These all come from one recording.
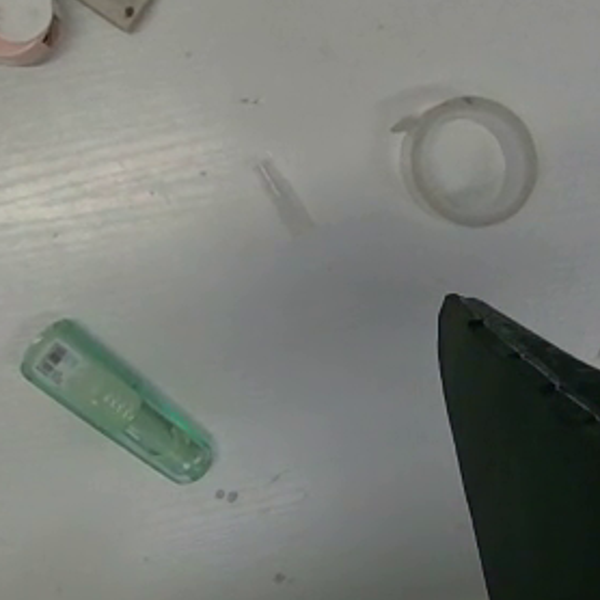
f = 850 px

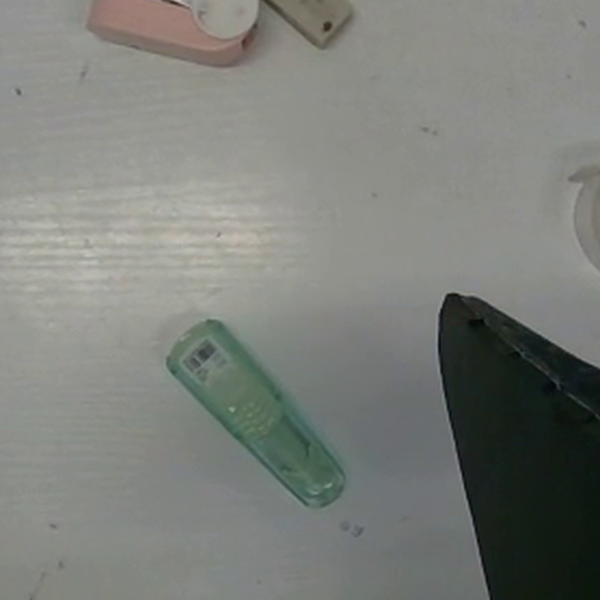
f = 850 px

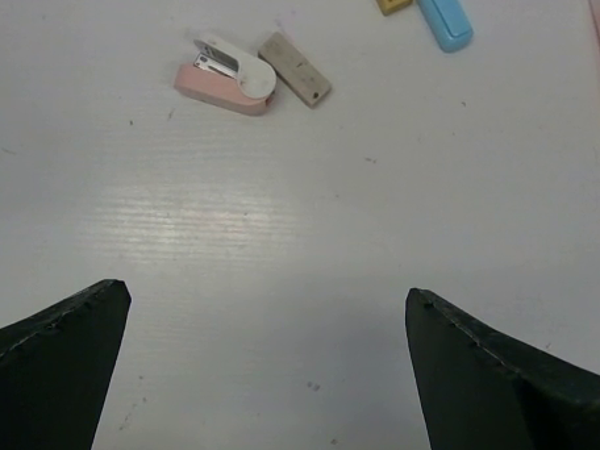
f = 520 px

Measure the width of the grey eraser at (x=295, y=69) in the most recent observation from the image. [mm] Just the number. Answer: 23
